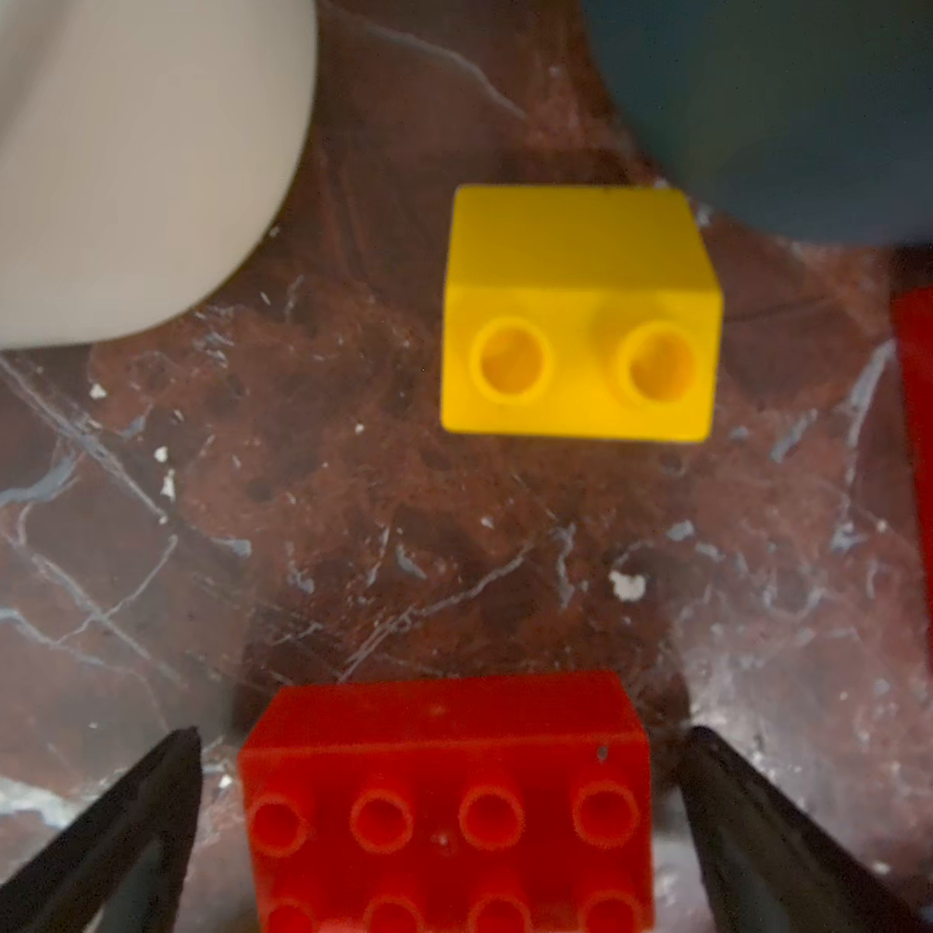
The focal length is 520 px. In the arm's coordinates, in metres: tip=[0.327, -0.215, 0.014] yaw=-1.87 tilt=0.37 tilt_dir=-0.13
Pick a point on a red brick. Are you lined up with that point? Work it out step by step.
Red brick: pixel (446, 799)
Where the gripper would land: (434, 767)
Error right in the image ≈ 0.003 m
Error up in the image ≈ 0.004 m
Image right, in the arm's axes = (cos(yaw), sin(yaw)) = (cos(-1.87), sin(-1.87)) = (-0.295, -0.956)
Image up, in the arm's axes = (-sin(yaw), cos(yaw)) = (0.956, -0.295)
Move = error right × image right + error up × image up = 0.003 × (-0.295, -0.956) + 0.004 × (0.956, -0.295) = (0.003, -0.004) m
Target = tip + move = (0.327, -0.215) + (0.003, -0.004) = (0.330, -0.219) m
Distance to move = √(0.003² + (-0.004)²) = 0.005 m
Lined up (within 0.02 m)? 0.005 < 0.02, so yes
